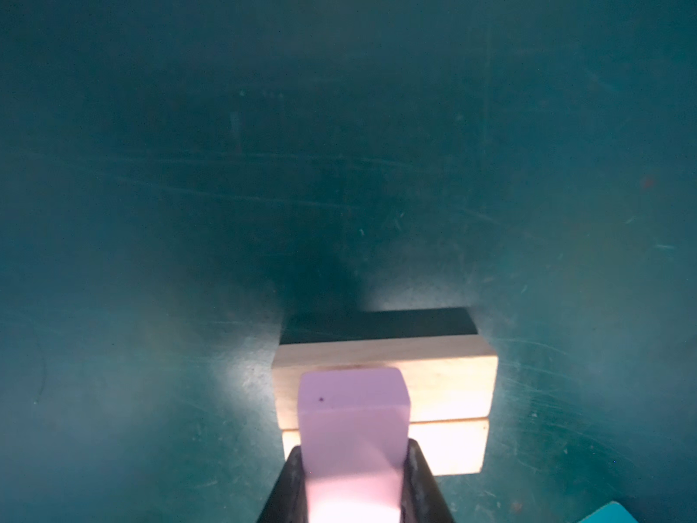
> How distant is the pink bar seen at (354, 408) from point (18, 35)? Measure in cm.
Best guess: 12.6 centimetres.
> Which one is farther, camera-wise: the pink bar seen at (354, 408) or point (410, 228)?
Point (410, 228) sits farther back.
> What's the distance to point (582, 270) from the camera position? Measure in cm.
10.3 centimetres.
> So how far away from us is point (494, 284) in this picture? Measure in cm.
Its depth is about 10.4 centimetres.
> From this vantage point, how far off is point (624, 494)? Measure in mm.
I'd estimate 135 millimetres.
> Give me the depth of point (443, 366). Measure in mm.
Around 95 millimetres.
